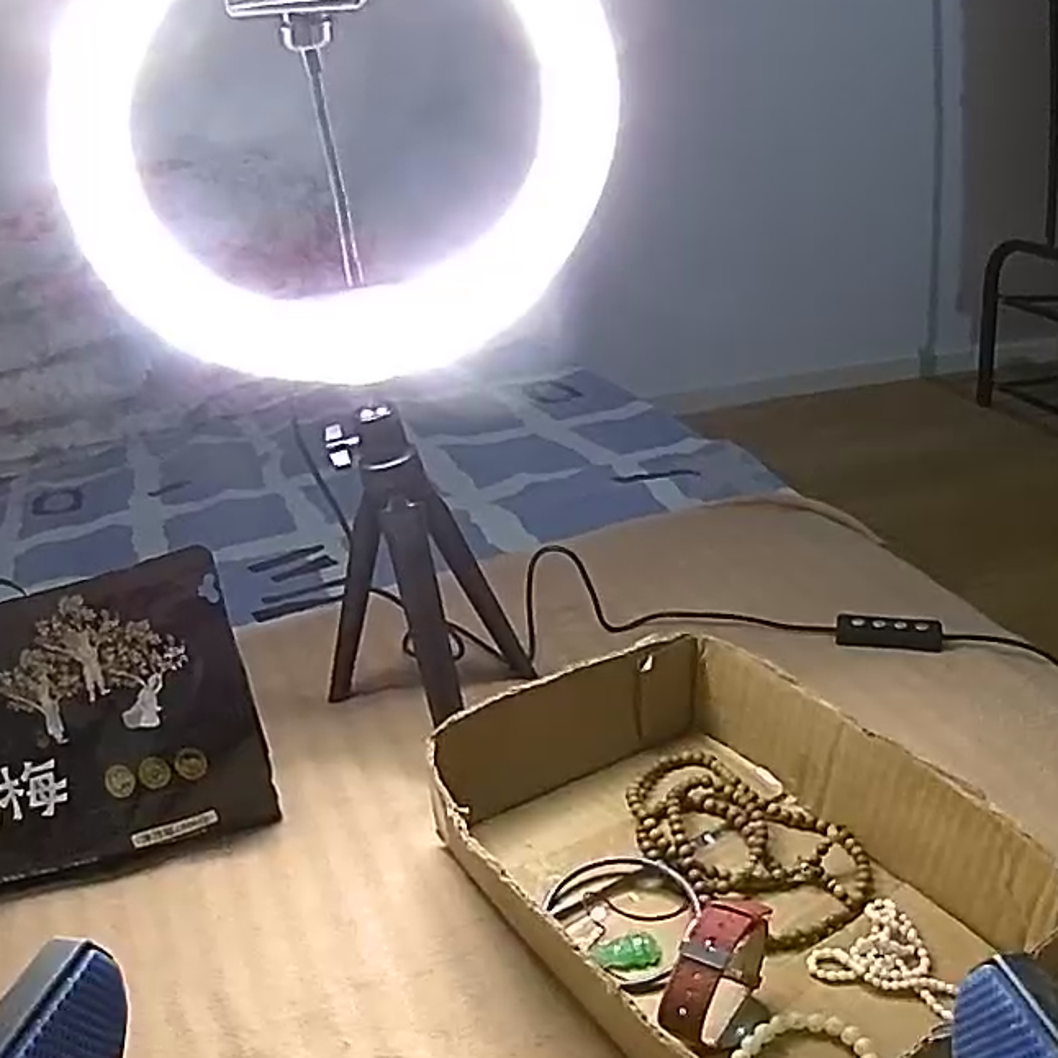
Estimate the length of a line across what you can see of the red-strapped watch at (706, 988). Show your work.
True span ≈ 5.6 cm
Endpoints: (681, 1040), (750, 902)
Span in pixels = sqrt((750 - 681)^2 + (1040 - 902)^2) = 154 px
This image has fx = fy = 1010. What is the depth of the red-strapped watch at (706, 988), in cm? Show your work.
Depth = focal length * true span / span in pixels = 1010 * 5.6 / 154 = 36.7 cm
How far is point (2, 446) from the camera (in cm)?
109.7
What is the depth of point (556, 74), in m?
0.40
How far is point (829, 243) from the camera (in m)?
1.97
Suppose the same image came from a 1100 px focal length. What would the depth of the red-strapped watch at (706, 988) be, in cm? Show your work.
Depth = focal length * true span / span in pixels = 1100 * 5.6 / 154 = 40.0 cm
